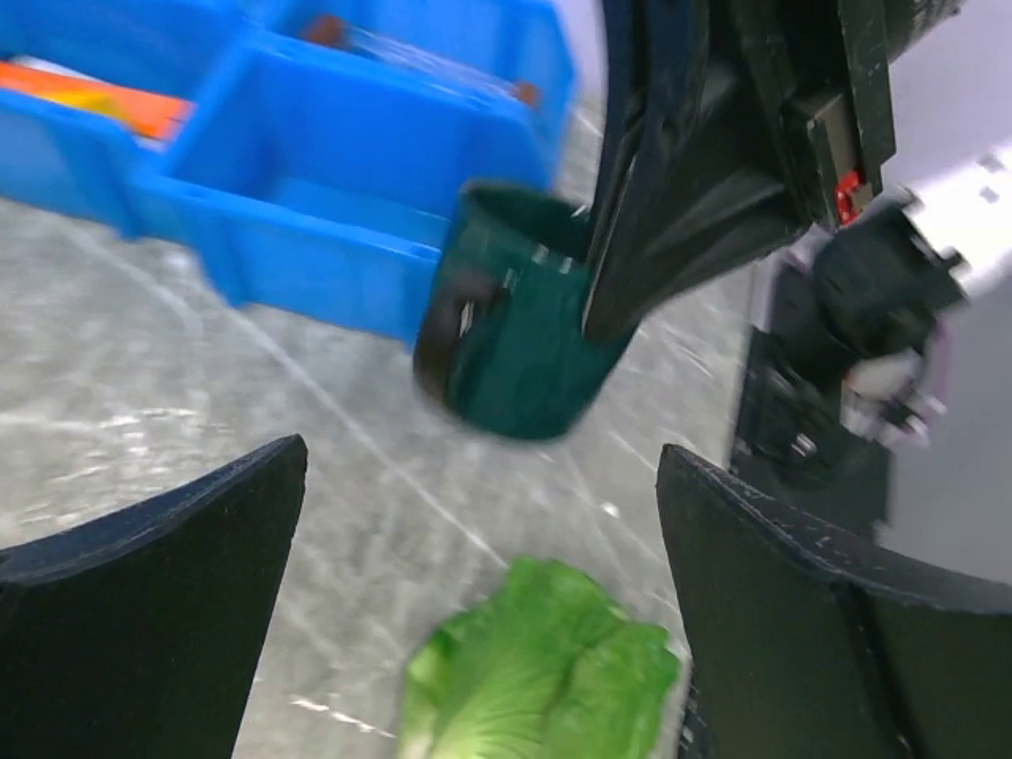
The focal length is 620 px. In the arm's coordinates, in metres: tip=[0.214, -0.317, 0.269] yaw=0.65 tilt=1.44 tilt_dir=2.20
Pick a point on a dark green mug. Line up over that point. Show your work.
Dark green mug: at (503, 356)
Spot straight below the gripper: (431, 637)
Offset right in the image ~ 0.013 m
Offset up in the image ~ 0.068 m
Image right, in the arm's axes = (cos(yaw), sin(yaw)) = (cos(0.65), sin(0.65)) = (0.796, 0.605)
Image up, in the arm's axes = (-sin(yaw), cos(yaw)) = (-0.605, 0.796)
Move = offset right * image right + offset up * image up = 0.013 * (0.796, 0.605) + 0.068 * (-0.605, 0.796) = (-0.031, 0.062) m
Target = tip + move = (0.214, -0.317) + (-0.031, 0.062) = (0.183, -0.255) m
Distance to move = sqrt((-0.031)**2 + 0.062**2) = 0.069 m
Lined up before the move (within 0.02 m)? 0.069 >= 0.02, so no
